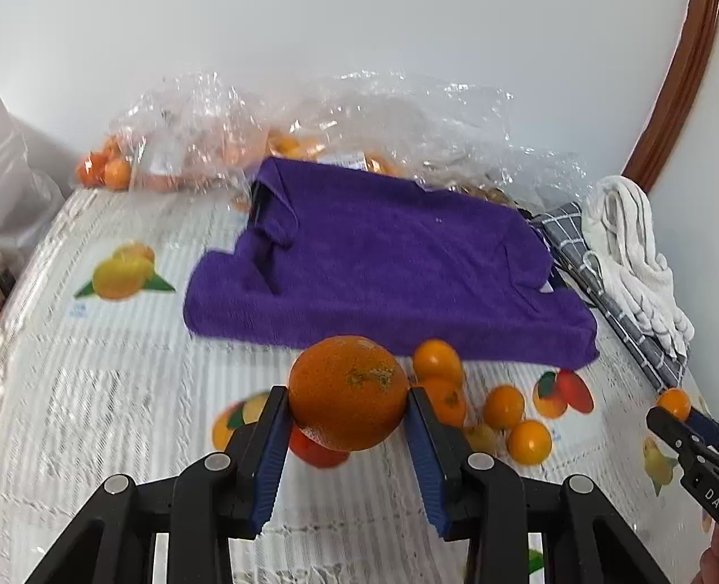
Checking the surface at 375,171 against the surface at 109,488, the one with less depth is the surface at 109,488.
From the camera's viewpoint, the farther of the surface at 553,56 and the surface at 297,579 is the surface at 553,56.
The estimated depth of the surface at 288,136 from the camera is 0.358m.
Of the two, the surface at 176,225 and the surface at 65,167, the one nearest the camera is the surface at 176,225.
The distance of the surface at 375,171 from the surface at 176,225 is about 0.224m.
